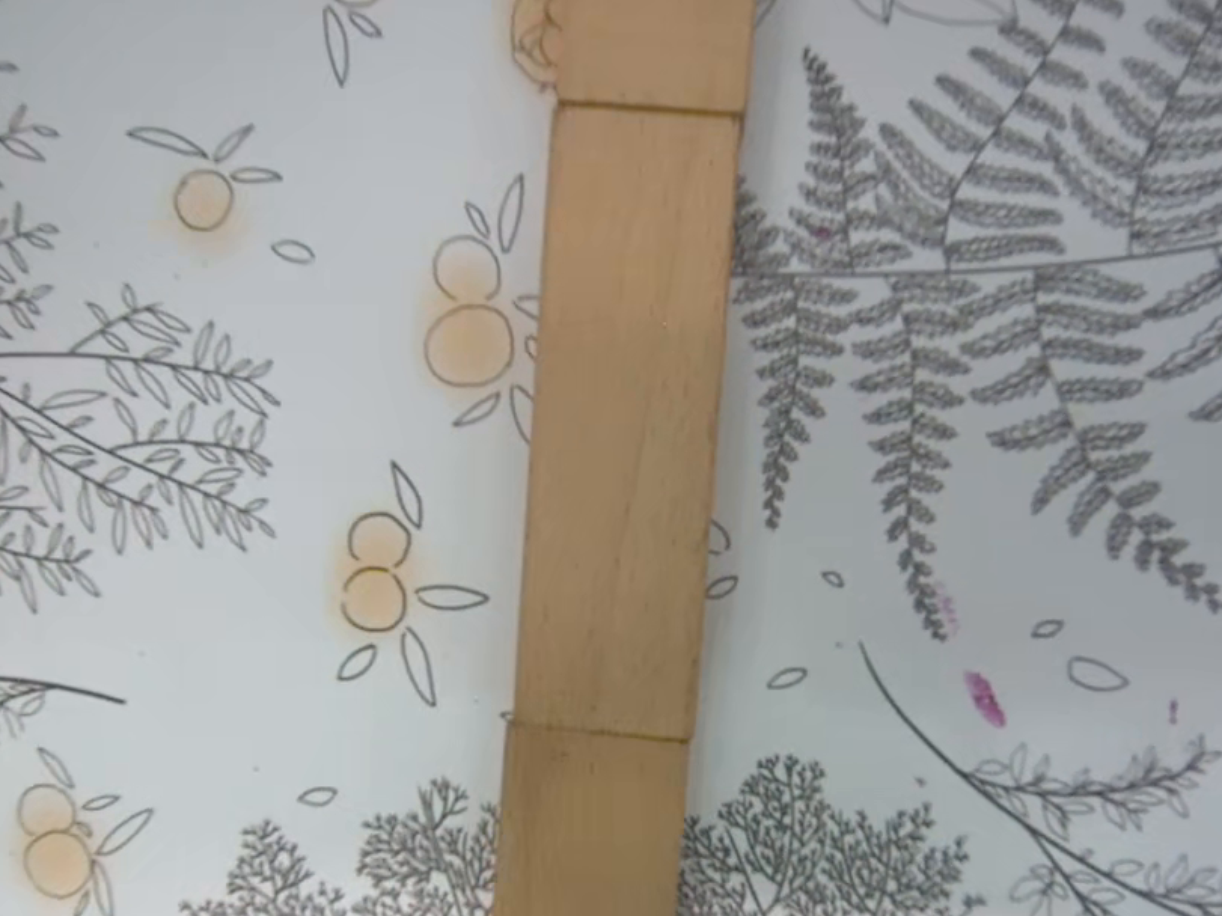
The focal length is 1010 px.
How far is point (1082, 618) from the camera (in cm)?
14.5
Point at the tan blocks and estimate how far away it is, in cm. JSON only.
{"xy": [638, 415], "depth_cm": 13.1}
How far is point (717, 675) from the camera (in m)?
0.147
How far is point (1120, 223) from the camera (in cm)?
14.1
